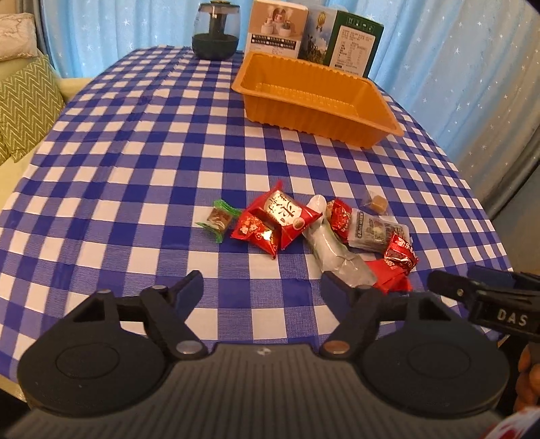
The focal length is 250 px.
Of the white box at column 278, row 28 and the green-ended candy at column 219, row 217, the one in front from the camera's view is the green-ended candy.
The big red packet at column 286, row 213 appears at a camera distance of 0.240 m.
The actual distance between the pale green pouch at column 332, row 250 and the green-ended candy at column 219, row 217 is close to 0.112 m.
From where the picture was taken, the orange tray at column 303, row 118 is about 0.359 m away.
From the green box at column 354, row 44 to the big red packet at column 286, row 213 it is 0.477 m.
